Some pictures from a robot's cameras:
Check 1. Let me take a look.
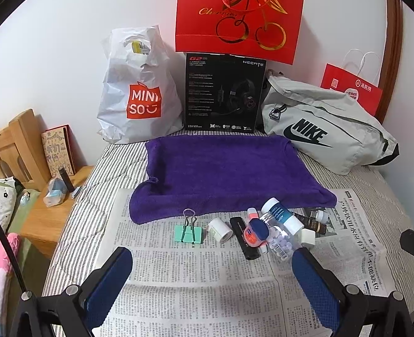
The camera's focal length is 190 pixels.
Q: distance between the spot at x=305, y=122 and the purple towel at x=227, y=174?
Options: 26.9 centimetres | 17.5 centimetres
26.9 centimetres
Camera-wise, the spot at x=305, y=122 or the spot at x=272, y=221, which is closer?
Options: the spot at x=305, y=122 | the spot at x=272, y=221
the spot at x=272, y=221
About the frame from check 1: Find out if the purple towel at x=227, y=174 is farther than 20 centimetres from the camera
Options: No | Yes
Yes
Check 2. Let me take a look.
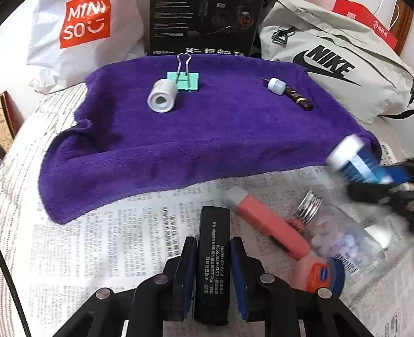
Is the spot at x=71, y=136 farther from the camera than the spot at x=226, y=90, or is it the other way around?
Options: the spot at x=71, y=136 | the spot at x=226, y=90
the spot at x=226, y=90
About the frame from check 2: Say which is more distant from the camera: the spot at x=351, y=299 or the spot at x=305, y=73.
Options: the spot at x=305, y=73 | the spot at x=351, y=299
the spot at x=305, y=73
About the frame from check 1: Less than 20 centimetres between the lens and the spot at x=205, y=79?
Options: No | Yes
No
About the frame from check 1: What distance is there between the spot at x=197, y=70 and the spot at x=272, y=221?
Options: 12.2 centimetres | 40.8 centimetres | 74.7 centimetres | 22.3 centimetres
40.8 centimetres
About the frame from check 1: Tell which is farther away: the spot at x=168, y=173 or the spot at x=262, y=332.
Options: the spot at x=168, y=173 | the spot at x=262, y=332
the spot at x=168, y=173
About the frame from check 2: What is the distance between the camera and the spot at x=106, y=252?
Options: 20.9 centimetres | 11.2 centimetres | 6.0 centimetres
11.2 centimetres
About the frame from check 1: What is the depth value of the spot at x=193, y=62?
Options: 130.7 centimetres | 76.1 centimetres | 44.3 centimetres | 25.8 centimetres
44.3 centimetres
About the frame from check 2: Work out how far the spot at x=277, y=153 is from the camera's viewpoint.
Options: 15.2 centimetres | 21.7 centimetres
15.2 centimetres
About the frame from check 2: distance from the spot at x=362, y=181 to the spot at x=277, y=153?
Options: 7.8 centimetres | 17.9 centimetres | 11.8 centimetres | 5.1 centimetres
7.8 centimetres
